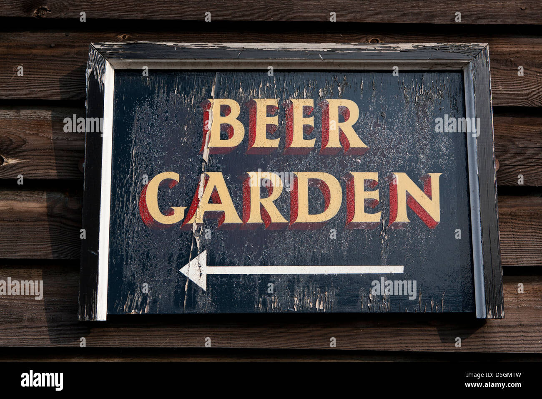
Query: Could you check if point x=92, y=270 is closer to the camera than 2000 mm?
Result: Yes
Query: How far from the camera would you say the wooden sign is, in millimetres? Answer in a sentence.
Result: The scene depth at the wooden sign is 926 mm.
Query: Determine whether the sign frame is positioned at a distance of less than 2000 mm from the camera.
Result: Yes
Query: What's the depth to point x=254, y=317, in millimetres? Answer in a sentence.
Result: Point x=254, y=317 lies at roughly 915 mm from the camera.
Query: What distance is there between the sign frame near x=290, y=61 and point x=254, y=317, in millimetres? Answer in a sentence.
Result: In the real scene, the sign frame near x=290, y=61 and point x=254, y=317 are separated by 483 mm, point to point.
